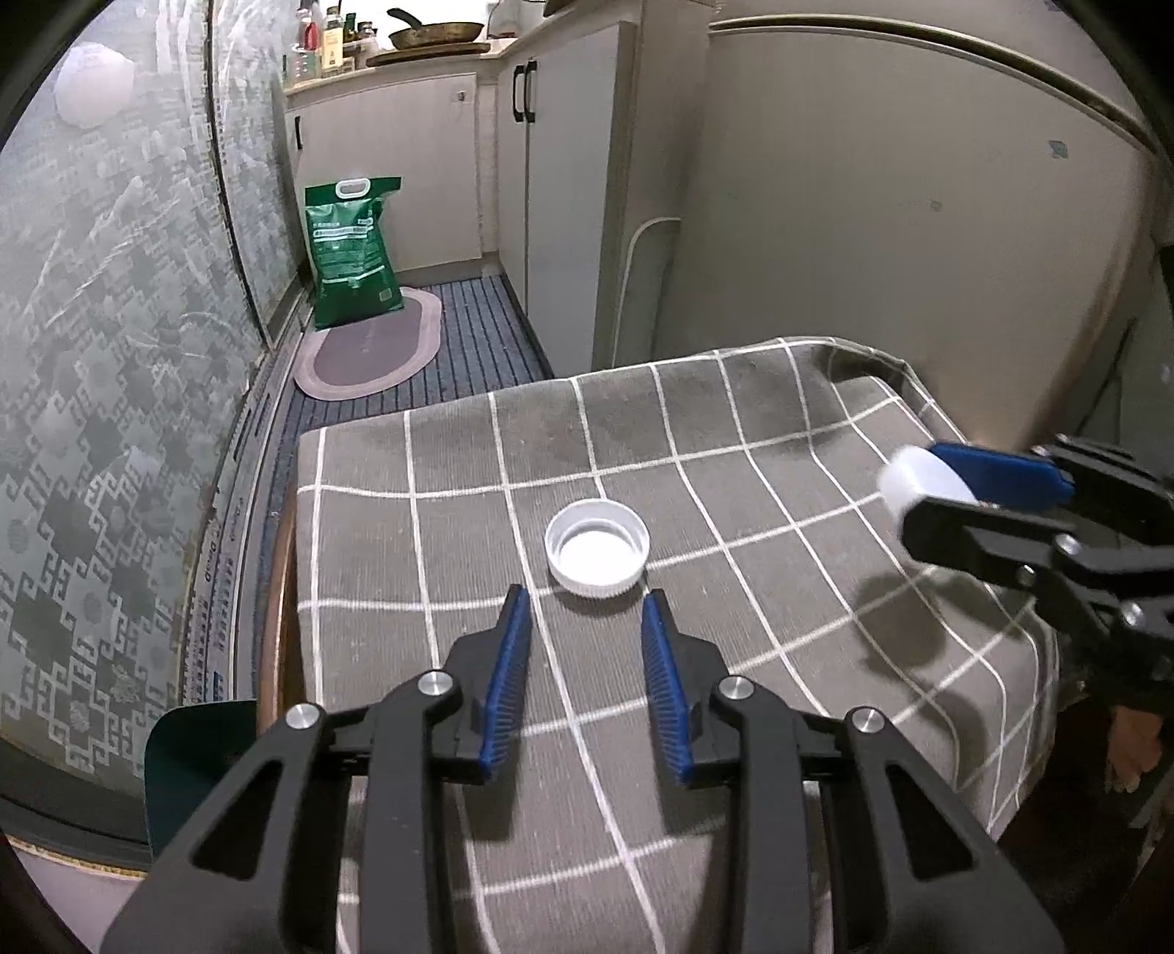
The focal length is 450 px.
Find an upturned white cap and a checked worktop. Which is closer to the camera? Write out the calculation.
Upturned white cap: pixel (596, 546), depth ~ 14.2 cm
Checked worktop: pixel (734, 456), depth ~ 17.5 cm
Compare the depths: 14.2 < 17.5
Closer: upturned white cap
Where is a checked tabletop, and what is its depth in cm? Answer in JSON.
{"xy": [771, 441], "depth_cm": 18.0}
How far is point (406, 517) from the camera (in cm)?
13.8
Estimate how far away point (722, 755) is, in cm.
6.4
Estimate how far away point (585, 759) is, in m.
0.098
